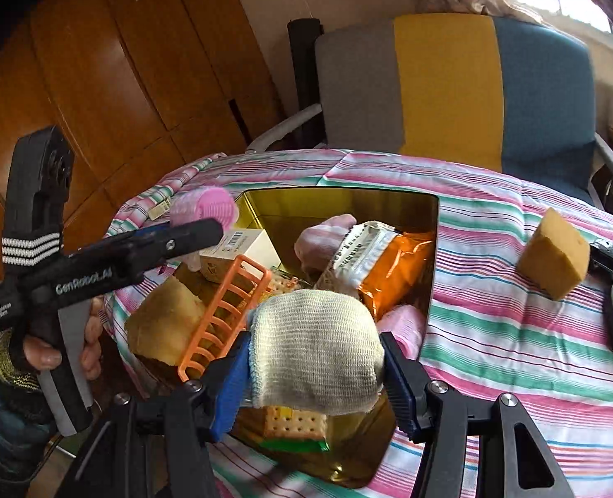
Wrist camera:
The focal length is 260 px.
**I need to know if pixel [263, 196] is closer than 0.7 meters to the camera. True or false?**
True

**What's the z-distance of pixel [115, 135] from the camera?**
0.732 meters

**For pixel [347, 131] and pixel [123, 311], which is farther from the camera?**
Pixel [347, 131]

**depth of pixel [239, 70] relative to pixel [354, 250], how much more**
0.899 meters

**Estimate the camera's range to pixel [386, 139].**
0.886 meters

